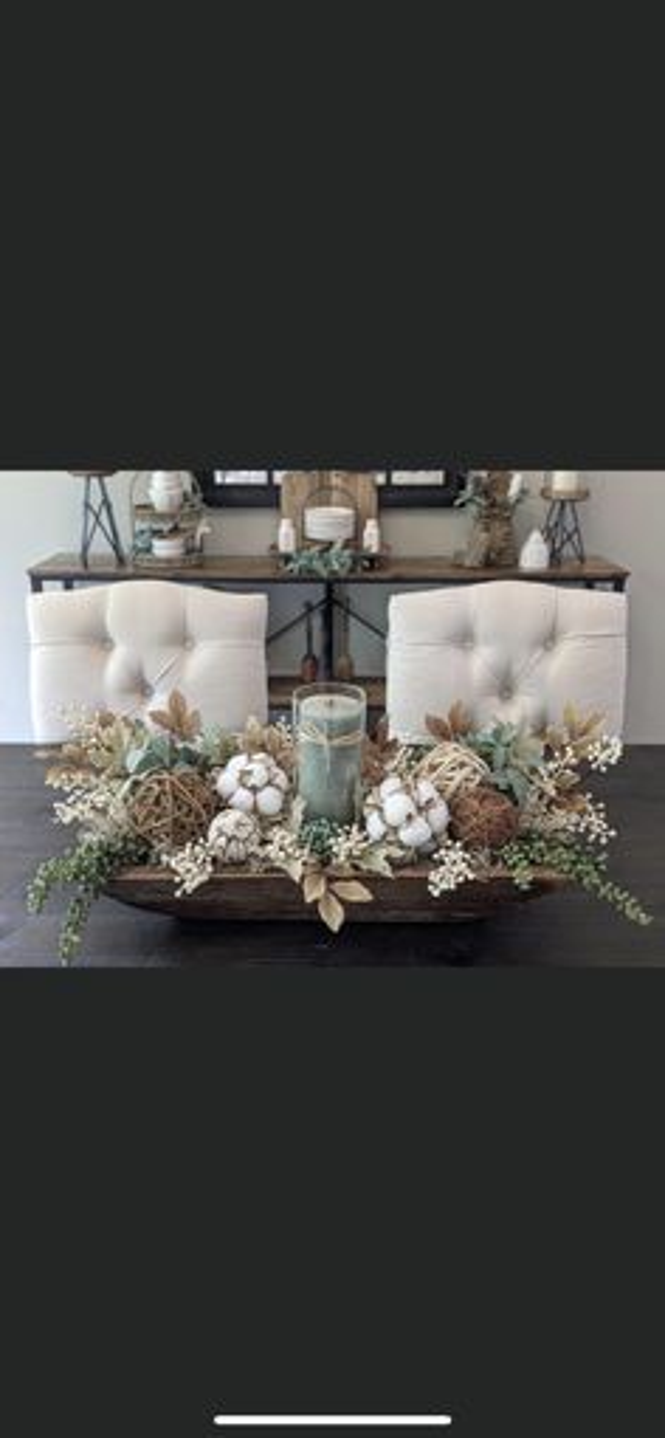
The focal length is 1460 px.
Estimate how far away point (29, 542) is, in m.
4.27
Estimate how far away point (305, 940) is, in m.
1.94
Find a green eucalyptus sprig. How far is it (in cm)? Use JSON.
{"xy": [573, 872], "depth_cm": 184.2}
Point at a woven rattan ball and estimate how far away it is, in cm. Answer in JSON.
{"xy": [173, 807], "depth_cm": 191.5}
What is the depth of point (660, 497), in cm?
423.3
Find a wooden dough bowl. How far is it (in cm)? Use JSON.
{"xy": [288, 898], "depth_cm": 191.1}
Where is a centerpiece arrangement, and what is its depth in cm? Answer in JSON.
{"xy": [328, 816], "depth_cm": 194.1}
